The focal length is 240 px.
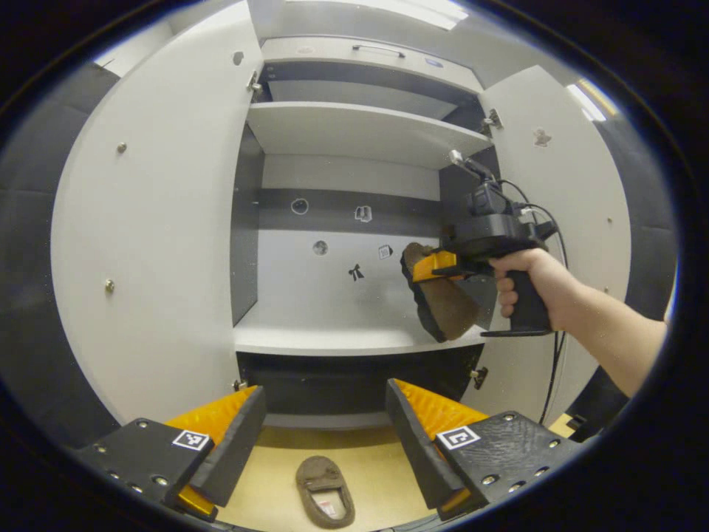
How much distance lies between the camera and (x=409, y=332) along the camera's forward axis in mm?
511

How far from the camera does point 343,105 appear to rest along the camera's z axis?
0.397 meters

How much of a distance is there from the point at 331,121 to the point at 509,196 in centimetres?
45.1

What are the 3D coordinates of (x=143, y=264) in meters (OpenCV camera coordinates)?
(-0.172, -0.002, 0.137)

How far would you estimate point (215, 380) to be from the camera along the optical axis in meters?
0.270

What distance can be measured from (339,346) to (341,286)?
12.66 inches

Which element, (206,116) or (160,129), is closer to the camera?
(160,129)

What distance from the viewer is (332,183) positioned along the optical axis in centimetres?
66.9

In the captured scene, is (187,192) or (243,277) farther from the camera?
(243,277)

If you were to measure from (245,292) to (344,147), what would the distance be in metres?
0.526

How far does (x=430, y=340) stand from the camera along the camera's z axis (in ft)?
1.535

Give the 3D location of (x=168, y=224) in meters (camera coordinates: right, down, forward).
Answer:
(-0.177, -0.047, 0.171)

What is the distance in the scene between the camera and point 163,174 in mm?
147

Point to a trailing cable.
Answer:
(556, 369)

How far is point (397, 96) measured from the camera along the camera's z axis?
547 mm

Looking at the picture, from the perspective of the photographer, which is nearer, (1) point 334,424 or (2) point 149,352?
(2) point 149,352

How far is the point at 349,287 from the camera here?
727 mm

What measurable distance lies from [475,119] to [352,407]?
0.926m
